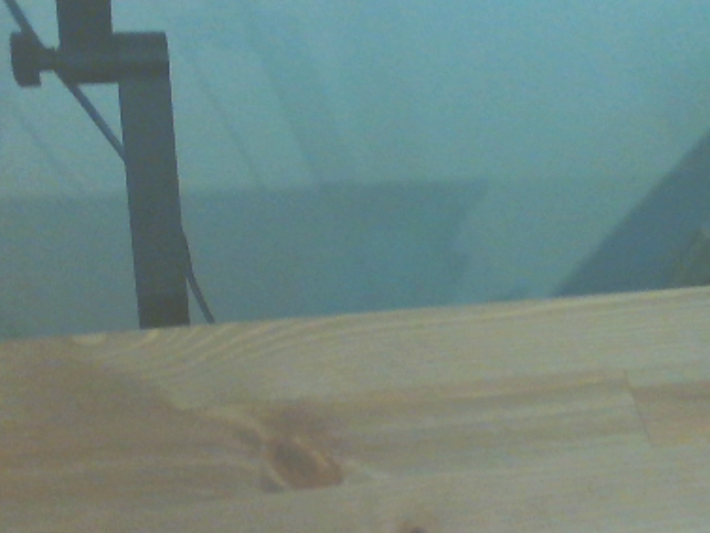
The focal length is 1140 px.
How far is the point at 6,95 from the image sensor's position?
2.670ft

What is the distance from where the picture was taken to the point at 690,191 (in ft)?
3.498

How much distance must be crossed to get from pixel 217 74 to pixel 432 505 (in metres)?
0.444

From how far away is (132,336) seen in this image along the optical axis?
0.519 m

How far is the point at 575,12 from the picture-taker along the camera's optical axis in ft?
2.793

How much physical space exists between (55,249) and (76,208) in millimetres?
57

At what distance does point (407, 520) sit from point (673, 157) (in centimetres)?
62.9

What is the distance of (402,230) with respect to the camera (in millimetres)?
1032

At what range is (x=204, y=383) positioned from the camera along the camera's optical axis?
0.509 metres

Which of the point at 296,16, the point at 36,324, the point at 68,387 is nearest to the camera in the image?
the point at 68,387

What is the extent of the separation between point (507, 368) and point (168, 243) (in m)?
0.189

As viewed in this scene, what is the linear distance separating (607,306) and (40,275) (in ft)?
1.865

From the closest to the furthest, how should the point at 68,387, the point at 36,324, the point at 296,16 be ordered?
the point at 68,387
the point at 296,16
the point at 36,324

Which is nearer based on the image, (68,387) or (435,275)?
(68,387)

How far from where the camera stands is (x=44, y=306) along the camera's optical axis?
1.017 m

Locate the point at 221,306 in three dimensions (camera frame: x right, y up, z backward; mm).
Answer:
(-126, -37, -1078)

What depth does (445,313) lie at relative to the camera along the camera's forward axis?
0.554m

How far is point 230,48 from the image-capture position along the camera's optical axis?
2.690ft

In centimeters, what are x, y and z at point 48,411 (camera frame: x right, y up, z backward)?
(-13.0, -6.2, -48.9)

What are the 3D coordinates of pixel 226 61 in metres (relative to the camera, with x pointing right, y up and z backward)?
(-0.092, 0.148, -0.830)

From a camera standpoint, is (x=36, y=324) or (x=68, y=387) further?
(x=36, y=324)

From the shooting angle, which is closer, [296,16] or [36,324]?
[296,16]

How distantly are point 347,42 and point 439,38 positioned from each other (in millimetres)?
70
